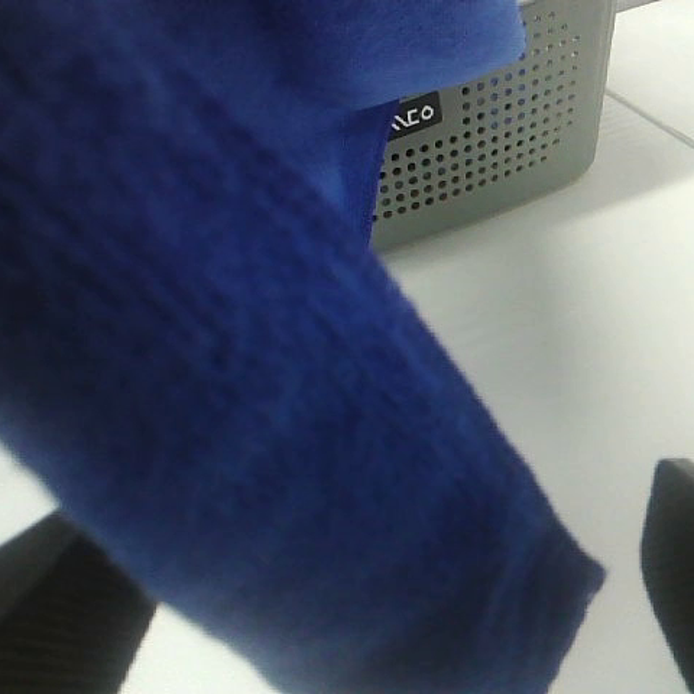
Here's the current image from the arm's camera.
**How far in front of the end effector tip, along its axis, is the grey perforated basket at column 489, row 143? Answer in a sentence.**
The along-axis distance from the fingertips to the grey perforated basket works out to 38.8cm.

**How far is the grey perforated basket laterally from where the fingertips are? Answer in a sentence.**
The side offset from the fingertips to the grey perforated basket works out to 6.2cm right.

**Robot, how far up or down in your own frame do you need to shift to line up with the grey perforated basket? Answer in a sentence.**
In the wrist view, the vertical jog that puts the tool tip in line with the grey perforated basket is 1.1cm up.

